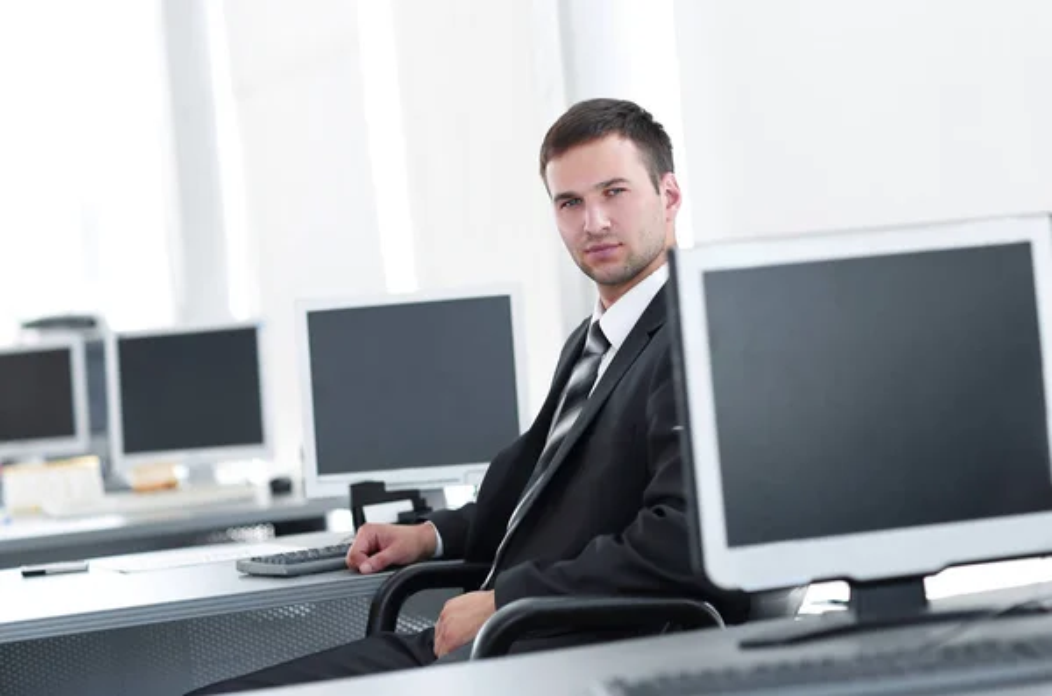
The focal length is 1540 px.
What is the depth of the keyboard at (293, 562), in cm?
290.0
